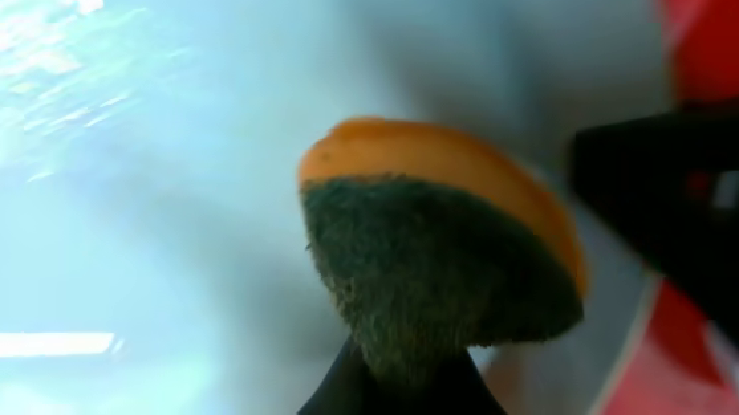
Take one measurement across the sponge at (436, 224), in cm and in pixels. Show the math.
True size ≈ 4.6 cm
Edges: (394, 120), (484, 344)
Apparent size = √((484 − 394)² + (344 − 120)²) = 241 px
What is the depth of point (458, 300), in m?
0.070
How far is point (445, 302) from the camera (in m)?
0.069
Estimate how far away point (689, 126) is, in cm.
7.3
